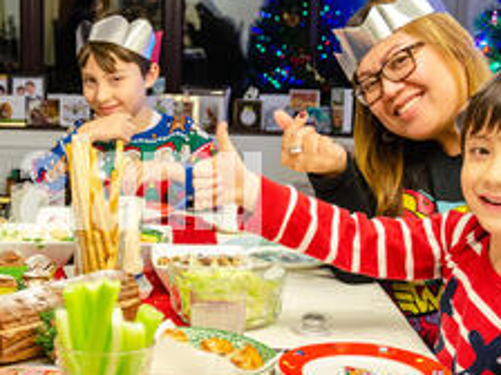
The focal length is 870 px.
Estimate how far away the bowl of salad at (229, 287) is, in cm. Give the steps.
Edges: (168, 280), (282, 290)
True size: about 20.5 cm
Apparent size = sqrt((282 - 168)^2 + (290 - 280)^2) = 114 px
Distance from the camera = focal length * true size / apparent size = 870 * 20.5 / 114 = 156.4 cm
